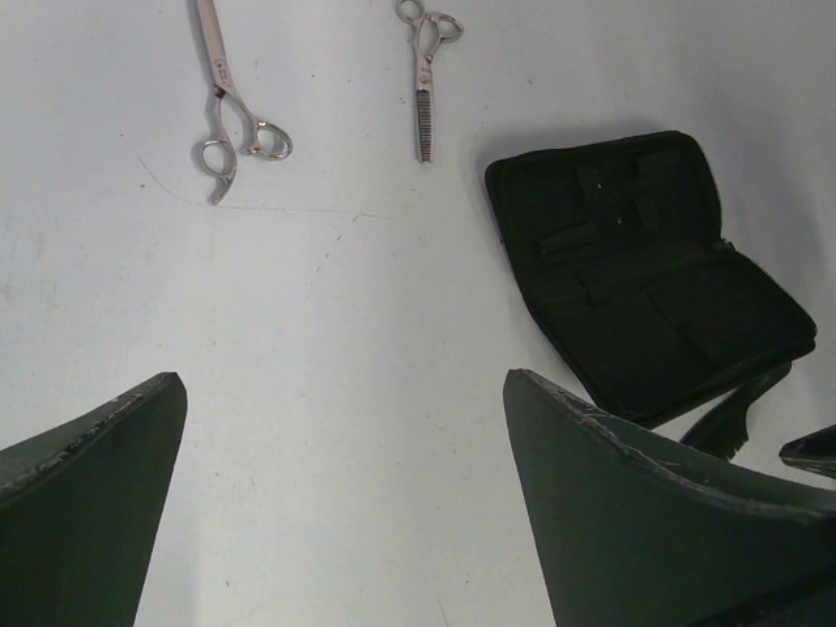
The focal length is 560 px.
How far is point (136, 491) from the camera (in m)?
0.116
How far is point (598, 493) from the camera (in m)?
0.094
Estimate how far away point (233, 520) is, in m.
0.297
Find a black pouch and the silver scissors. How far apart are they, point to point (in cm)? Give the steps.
Black pouch: at (669, 320), depth: about 40.7 cm
Silver scissors: at (277, 131), depth: about 36.7 cm
Difference in the image plane: about 30.6 cm
Depth difference = 40.7 - 36.7 = 4.0 cm
Distance = sqrt(difference in the image plane^2 + depth difference^2) = sqrt(30.6^2 + 4.0^2) = 30.9 cm
